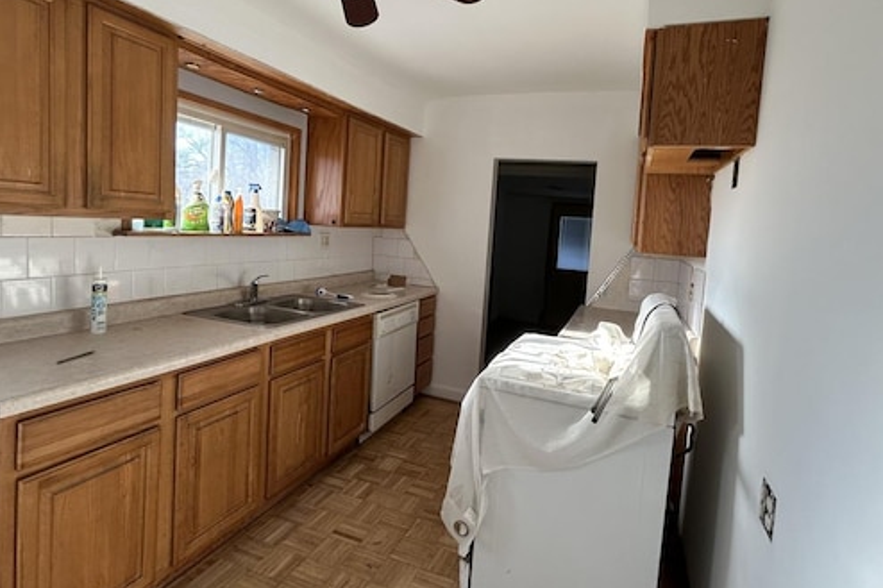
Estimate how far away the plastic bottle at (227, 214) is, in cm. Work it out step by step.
Edges: (227, 189), (227, 234)
Physical size ~ 24.5 cm
Apparent size = 234 - 189 = 45 px
Focal length ~ 470 px
Depth = focal length * physical size / apparent size = 470 * 24.5 / 45 = 255.9 cm
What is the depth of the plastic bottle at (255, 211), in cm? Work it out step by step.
Edges: (254, 183), (254, 232)
Physical size ~ 29.5 cm
Apparent size = 232 - 183 = 49 px
Depth = focal length * physical size / apparent size = 470 * 29.5 / 49 = 283.0 cm
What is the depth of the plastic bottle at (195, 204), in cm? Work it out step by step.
Edges: (197, 180), (194, 232)
Physical size ~ 26.9 cm
Apparent size = sqrt((197 - 194)**2 + (232 - 180)**2) = 52 px
Depth = focal length * physical size / apparent size = 470 * 26.9 / 52 = 243.1 cm
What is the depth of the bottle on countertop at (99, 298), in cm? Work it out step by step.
Edges: (100, 270), (97, 334)
Physical size ~ 25.1 cm
Apparent size = sqrt((100 - 97)**2 + (334 - 270)**2) = 64 px
Depth = focal length * physical size / apparent size = 470 * 25.1 / 64 = 184.3 cm
